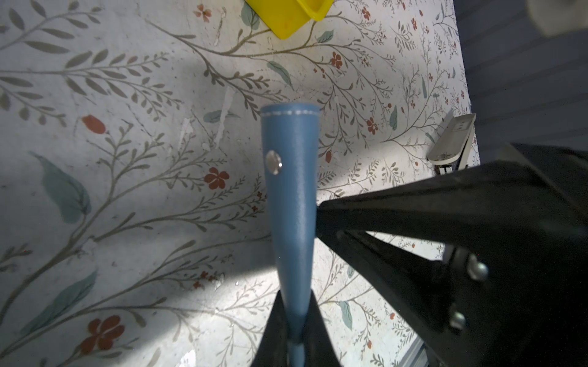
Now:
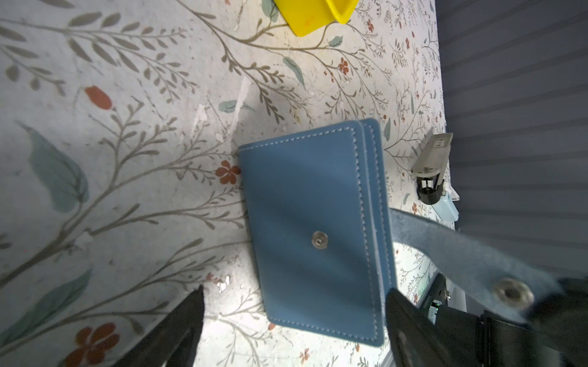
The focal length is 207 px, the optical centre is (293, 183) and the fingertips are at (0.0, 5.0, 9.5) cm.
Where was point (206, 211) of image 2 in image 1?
[197, 215]
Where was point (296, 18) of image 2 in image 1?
[276, 22]
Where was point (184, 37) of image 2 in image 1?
[166, 60]
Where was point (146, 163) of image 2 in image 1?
[138, 176]
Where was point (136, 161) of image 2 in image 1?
[129, 176]
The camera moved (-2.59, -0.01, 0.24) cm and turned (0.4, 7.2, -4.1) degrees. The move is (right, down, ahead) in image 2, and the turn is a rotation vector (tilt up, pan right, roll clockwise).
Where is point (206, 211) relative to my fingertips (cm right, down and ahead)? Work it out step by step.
In image 1: (197, 215)
Lens distortion: small
Corrected for the turn = (197, 215) rotated by (-0.4, -7.2, 4.1) degrees = (161, 210)
Disparity in x = 161 - 206 = -45 px
Pixels from centre = 161 - 293 = -132 px
Depth = (focal length × move right - pixels from centre × move ahead) / disparity = (207 × (-2.59) - (-132) × 0.24) / (-45) = (-536.13 - (-31.68)) / (-45) = -504.45 / (-45) = 11.2 cm
Right of the camera = (x - centre x) × depth / focal length = (206 - 293) × 11.2 / 207 = -4.7 cm
Down from the camera = (y - centre y) × depth / focal length = (211 - 183) × 11.2 / 207 = 1.5 cm
Offset = (right, down, depth) - fingertips = (-4.7, 1.5, 11.2) - (0.0, 5.0, 9.5) = (-4.7, -3.5, 1.7) cm
Between the fingers? no
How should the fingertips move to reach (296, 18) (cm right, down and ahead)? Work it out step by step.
In image 1: (276, 22)
Lens distortion: small
Corrected for the turn = (276, 22) rotated by (-0.4, -7.2, 4.1) degrees = (261, 20)
Disparity in x = 261 - 296 = -35 px
Pixels from centre = 261 - 293 = -32 px
Depth = (focal length × move right - pixels from centre × move ahead) / disparity = (207 × (-2.59) - (-32) × 0.24) / (-35) = (-536.13 - (-7.68)) / (-35) = -528.45 / (-35) = 15.1 cm
Right of the camera ≈ 0.3 cm
Down from the camera ≈ -11.3 cm
Offset = (right, down, depth) - fingertips = (0.3, -11.3, 15.1) - (0.0, 5.0, 9.5) = (0.3, -16.3, 5.6) cm
Between the fingers? no
